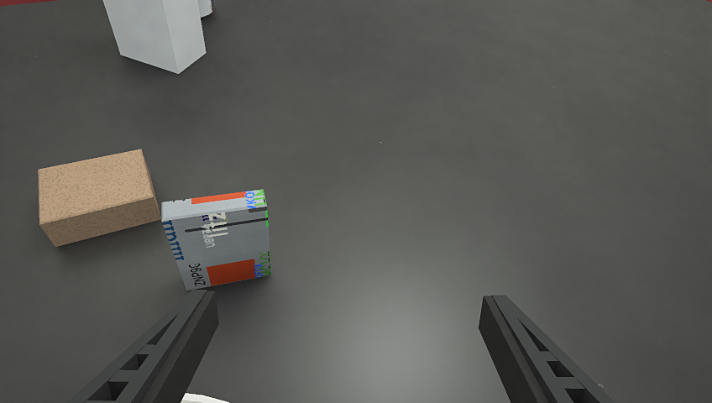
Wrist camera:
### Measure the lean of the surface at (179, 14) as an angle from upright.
0°

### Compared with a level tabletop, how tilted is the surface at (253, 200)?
0°

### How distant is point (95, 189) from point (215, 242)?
8.5 cm

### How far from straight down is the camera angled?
42°

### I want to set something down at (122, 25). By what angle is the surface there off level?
90°

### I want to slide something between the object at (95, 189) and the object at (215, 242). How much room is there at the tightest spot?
4.1 cm

